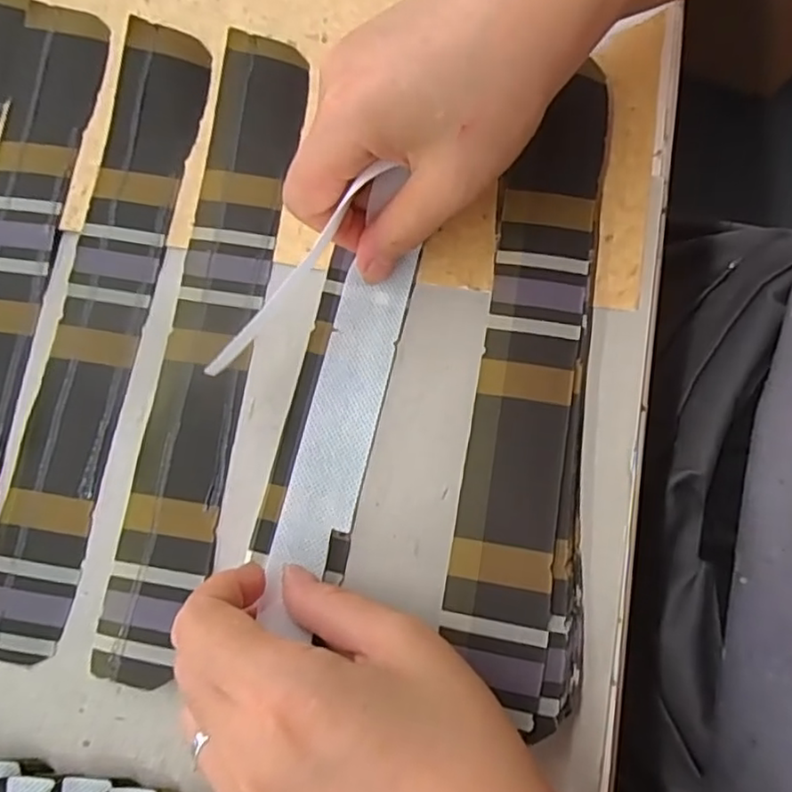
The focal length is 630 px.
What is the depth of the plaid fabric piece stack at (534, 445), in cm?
23.9
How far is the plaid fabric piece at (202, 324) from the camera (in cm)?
25.0
